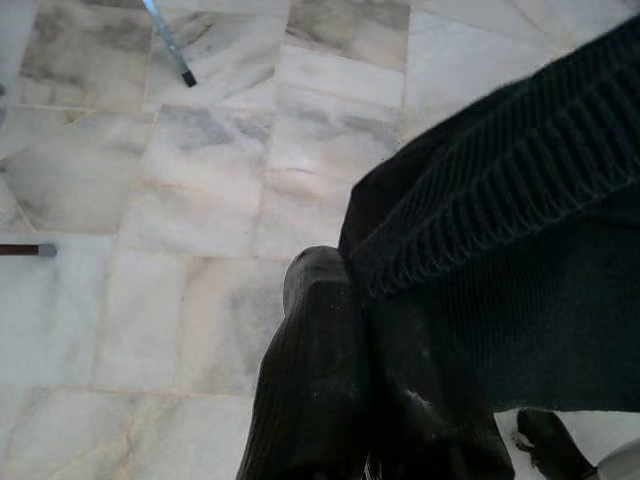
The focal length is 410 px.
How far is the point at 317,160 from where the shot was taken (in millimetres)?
806

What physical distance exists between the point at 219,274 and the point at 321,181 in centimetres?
26.4

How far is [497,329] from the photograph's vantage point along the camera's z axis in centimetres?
9.0

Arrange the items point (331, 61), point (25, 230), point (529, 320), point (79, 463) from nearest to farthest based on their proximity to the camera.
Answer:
point (529, 320), point (79, 463), point (25, 230), point (331, 61)

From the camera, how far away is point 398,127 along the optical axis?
2.753ft

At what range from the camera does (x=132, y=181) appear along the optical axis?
30.44 inches

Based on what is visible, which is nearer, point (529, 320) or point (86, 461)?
point (529, 320)

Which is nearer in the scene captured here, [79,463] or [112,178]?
[79,463]

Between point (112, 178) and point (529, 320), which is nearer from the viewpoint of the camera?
point (529, 320)

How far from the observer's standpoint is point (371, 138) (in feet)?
2.719

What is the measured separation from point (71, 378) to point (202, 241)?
11.78 inches

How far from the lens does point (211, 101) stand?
0.847 m

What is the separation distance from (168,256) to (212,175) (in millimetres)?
180

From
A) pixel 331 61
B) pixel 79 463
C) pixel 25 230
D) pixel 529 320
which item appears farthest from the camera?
pixel 331 61

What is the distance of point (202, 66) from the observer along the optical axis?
88.1 cm

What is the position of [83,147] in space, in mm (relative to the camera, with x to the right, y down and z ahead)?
(-480, -191, 800)

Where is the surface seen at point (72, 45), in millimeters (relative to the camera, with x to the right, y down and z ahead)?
(-560, -442, 891)

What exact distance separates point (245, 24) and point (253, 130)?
0.976 feet

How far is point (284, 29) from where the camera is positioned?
0.925m

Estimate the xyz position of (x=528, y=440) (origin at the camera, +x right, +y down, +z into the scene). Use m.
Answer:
(0.308, 0.297, 0.602)

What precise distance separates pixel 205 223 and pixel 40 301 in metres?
0.304

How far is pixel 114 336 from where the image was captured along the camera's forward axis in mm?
665

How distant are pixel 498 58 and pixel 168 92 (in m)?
0.739
